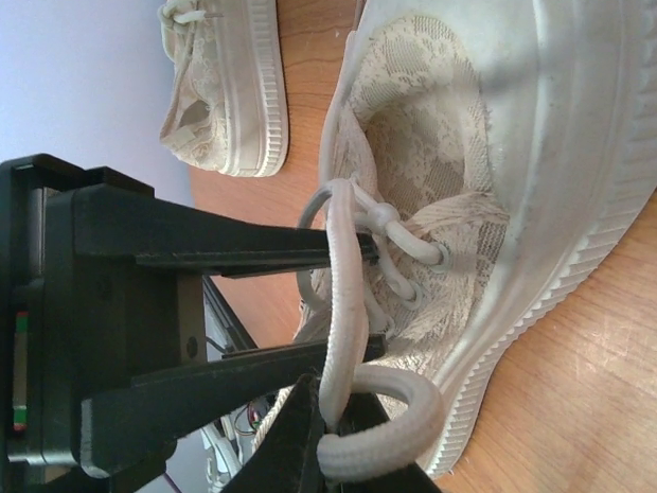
est. distance the spot at pixel (116, 373) to the spot at pixel (610, 462) (cm): 15.4
closer: the spot at pixel (316, 121) or the spot at pixel (610, 462): spot at pixel (610, 462)
the spot at pixel (596, 200) vs the spot at pixel (455, 139) nearer: spot at pixel (596, 200)
the spot at pixel (61, 374) distance to camera (cm): 10.3
lens-to-spot at pixel (129, 262) distance (cm): 12.1
